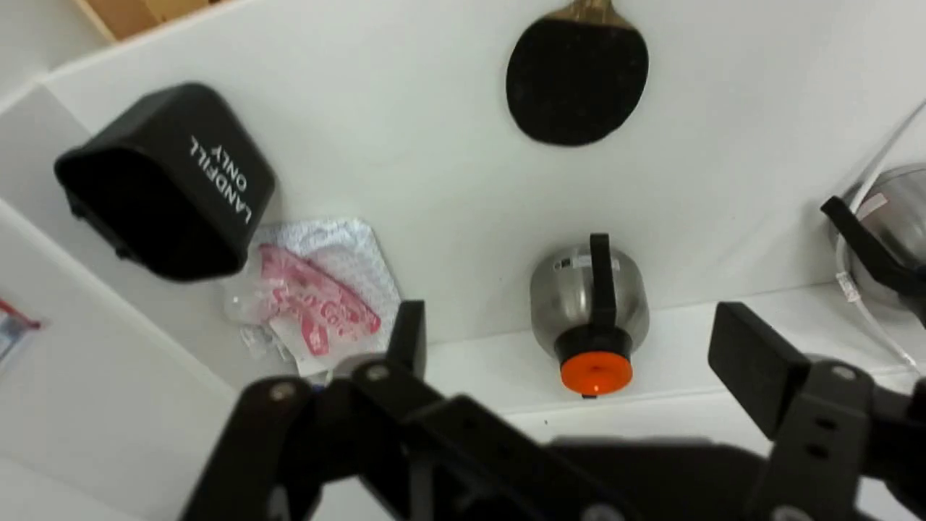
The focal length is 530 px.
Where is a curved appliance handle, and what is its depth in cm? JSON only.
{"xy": [599, 243], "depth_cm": 68.6}
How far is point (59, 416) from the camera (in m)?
0.614
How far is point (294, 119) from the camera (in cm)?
65.5
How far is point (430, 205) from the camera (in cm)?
74.3
